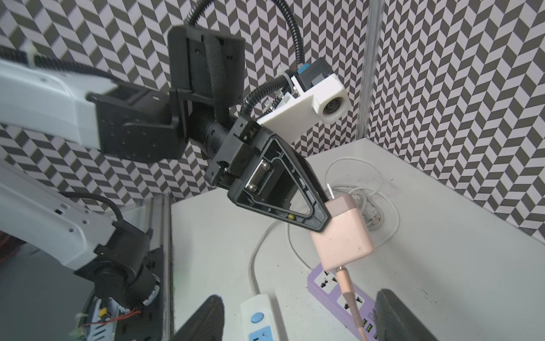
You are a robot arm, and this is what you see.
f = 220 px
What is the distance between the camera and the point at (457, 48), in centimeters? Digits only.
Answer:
47.6
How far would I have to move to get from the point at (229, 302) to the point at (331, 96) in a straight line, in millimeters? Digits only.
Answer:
375
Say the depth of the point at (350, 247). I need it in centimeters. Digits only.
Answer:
15.0
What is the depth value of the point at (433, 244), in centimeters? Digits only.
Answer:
41.3
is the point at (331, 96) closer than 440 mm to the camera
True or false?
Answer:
true
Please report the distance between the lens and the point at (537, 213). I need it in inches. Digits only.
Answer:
15.3
